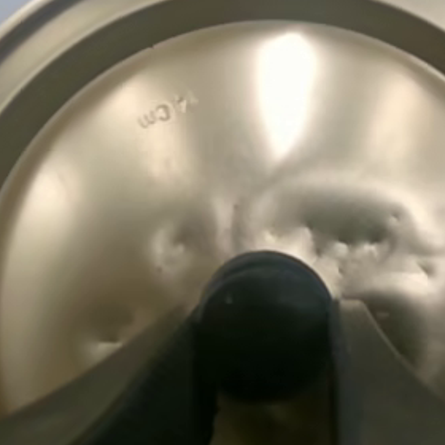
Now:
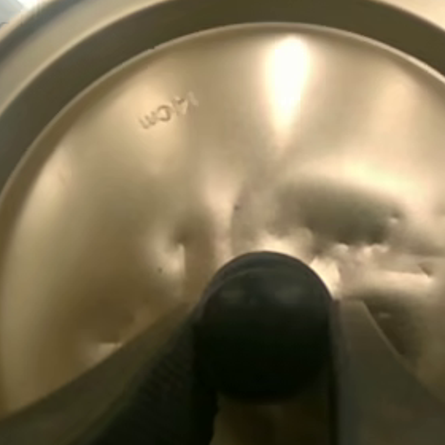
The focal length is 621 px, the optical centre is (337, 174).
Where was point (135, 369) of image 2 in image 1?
on the gripper
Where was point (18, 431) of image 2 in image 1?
on the gripper
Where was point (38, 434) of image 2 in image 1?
on the gripper
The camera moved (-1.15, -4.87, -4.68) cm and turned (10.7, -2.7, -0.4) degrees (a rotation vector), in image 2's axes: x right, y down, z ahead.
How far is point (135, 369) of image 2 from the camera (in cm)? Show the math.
In image 1: it moves with the camera, so can't triangulate
Estimated depth ≈ 9.3 cm
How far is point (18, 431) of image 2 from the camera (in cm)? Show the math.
In image 1: it moves with the camera, so can't triangulate
Estimated depth ≈ 7.0 cm
